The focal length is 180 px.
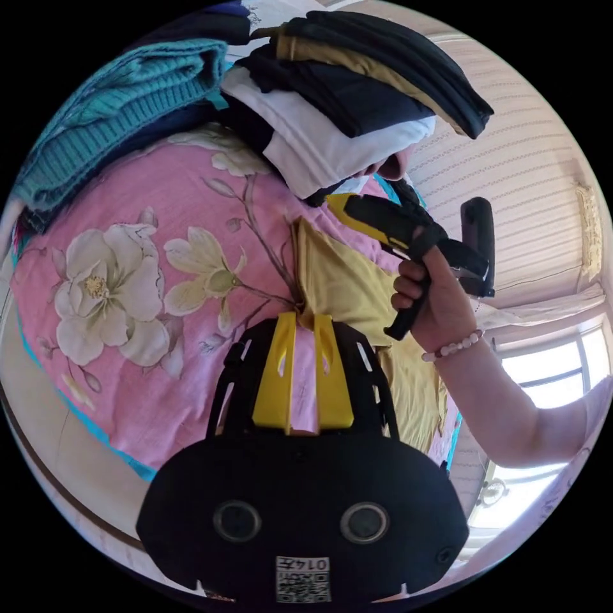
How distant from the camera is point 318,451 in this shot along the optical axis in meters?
0.046

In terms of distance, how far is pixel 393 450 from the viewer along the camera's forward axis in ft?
0.148

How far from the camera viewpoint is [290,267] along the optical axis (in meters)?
0.245

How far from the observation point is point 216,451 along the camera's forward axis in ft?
0.142

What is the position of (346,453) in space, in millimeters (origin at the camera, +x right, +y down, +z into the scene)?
(12, 44, 45)

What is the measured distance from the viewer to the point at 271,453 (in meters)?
0.045

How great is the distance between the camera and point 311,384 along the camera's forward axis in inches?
8.68

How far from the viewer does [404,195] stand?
77.0cm

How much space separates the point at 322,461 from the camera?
0.043 m

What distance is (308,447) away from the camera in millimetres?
47
